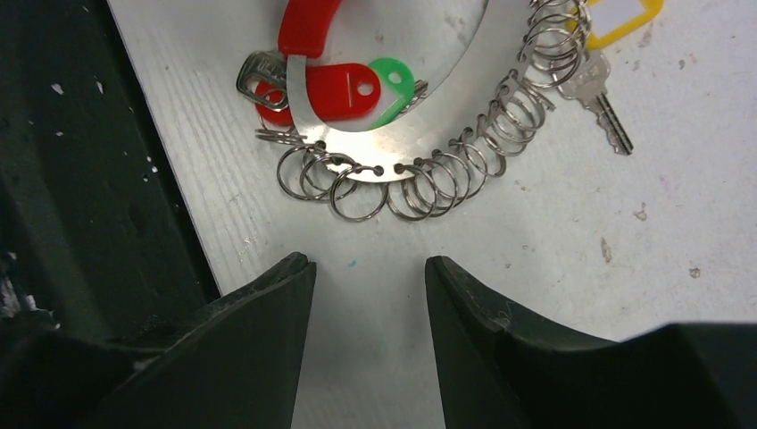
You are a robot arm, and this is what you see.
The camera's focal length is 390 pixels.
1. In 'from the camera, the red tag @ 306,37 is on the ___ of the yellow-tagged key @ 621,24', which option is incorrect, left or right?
right
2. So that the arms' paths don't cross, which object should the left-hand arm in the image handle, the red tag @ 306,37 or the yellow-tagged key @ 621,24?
the red tag
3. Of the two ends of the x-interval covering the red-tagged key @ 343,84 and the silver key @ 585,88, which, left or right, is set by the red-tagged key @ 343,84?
left
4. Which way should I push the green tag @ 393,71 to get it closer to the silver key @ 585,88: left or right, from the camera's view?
right
